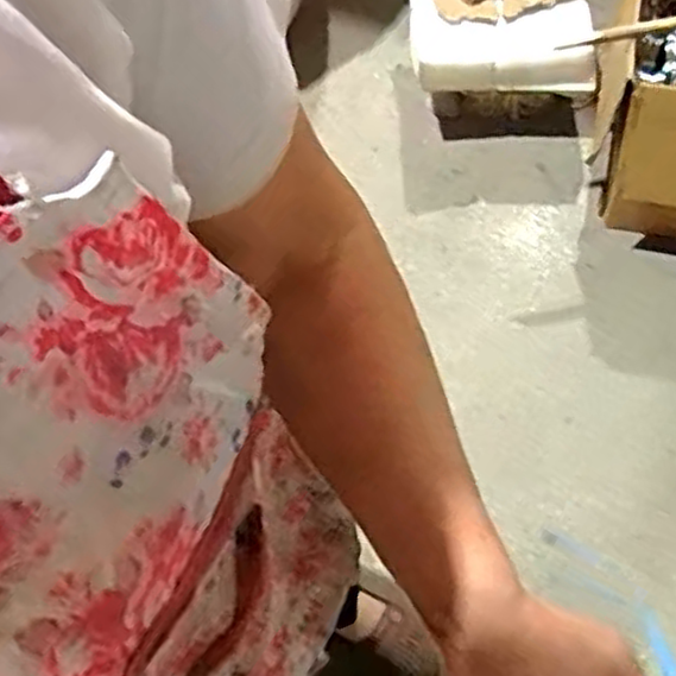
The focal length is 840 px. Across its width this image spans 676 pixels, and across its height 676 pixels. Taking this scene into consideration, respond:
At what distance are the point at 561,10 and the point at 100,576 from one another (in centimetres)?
154.0

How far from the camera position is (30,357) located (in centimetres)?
18.5

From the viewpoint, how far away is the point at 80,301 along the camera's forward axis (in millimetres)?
194

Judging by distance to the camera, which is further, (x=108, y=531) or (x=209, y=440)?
(x=209, y=440)

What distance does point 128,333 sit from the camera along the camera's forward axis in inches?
8.20

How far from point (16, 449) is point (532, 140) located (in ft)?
5.21

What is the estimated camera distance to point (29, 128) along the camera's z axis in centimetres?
17.4

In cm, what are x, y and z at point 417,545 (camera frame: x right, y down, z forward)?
(3.7, 9.5, 38.0)

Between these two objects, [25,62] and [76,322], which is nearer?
[25,62]

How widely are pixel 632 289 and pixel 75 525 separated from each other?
1.41 metres

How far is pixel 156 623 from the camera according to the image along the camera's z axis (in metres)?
0.26

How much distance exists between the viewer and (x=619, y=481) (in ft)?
4.21

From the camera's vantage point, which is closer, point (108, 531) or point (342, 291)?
point (108, 531)

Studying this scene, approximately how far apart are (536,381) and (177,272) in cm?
122.9

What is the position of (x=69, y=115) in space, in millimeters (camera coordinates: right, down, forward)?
(-52, -44, 178)

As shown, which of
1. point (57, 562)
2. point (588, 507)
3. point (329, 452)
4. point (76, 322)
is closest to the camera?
point (76, 322)

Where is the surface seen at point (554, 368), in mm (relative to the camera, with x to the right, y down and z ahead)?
(368, 53, 1387)

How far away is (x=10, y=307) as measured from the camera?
7.05 inches

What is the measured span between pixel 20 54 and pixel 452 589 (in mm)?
289

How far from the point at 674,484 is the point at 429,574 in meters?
1.02

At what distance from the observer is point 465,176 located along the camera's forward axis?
1710mm

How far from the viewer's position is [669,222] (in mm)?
1439

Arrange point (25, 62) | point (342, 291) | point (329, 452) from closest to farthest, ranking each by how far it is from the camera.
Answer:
point (25, 62), point (342, 291), point (329, 452)
